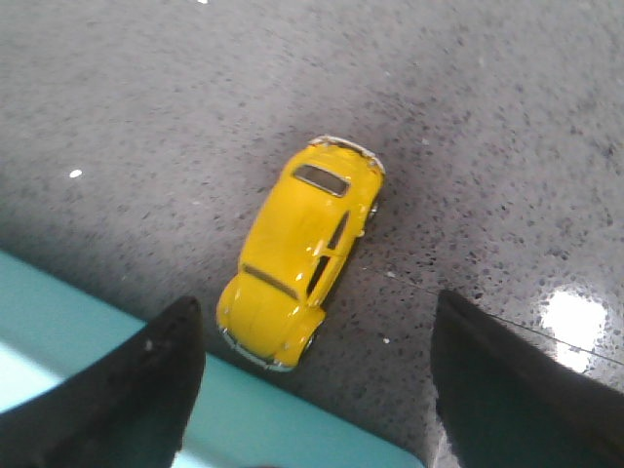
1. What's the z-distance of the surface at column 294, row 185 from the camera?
Around 21.0 cm.
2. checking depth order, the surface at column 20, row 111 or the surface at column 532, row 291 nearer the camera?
The surface at column 532, row 291.
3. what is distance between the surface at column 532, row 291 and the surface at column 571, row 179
Around 5.2 cm.
